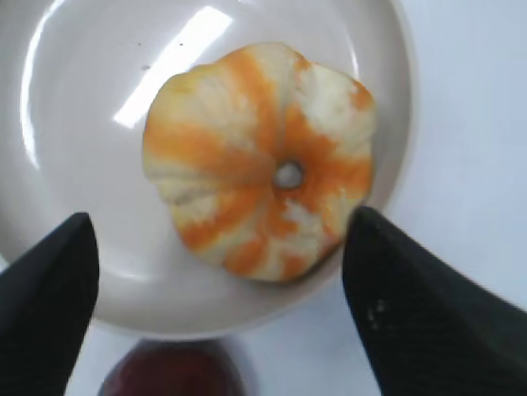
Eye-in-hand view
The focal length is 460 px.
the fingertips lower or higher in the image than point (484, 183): Lower
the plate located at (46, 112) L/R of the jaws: Left
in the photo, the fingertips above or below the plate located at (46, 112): Below
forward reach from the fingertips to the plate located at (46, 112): 11.3 cm
